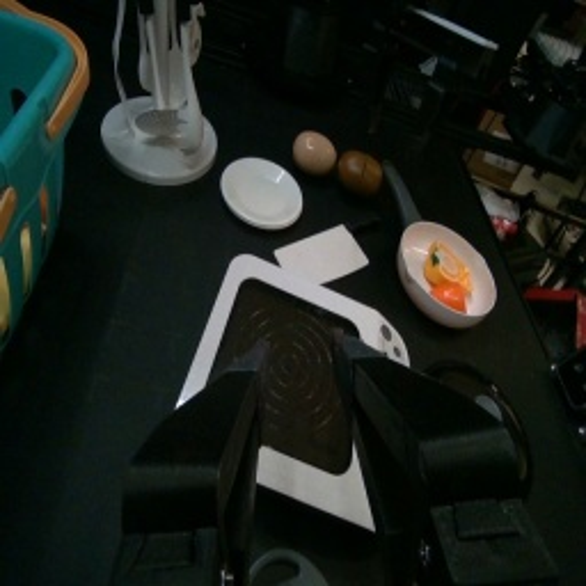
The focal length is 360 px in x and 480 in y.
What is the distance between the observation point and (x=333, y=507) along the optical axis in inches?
9.20

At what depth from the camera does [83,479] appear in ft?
0.76

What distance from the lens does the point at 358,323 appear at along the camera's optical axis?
0.32 meters

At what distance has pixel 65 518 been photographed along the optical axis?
0.22m

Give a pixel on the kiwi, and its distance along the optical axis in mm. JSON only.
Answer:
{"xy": [360, 172], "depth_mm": 453}

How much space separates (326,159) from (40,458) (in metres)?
0.37

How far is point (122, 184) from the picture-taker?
0.38 m

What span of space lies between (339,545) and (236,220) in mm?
259

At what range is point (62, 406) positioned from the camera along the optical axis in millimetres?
250

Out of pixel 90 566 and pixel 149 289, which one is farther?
pixel 149 289

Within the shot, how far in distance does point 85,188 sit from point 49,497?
23.4cm

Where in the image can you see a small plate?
[259, 195]

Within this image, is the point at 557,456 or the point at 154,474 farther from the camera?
the point at 557,456

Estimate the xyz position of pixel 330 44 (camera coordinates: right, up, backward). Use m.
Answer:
(0.058, 0.298, -0.565)

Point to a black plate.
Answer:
[294, 369]

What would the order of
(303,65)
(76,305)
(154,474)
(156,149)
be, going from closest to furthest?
1. (154,474)
2. (76,305)
3. (156,149)
4. (303,65)

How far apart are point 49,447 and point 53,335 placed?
70mm

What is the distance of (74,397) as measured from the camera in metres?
0.26

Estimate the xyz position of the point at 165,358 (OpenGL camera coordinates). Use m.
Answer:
(-0.104, -0.038, -0.290)

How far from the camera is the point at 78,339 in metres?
0.28
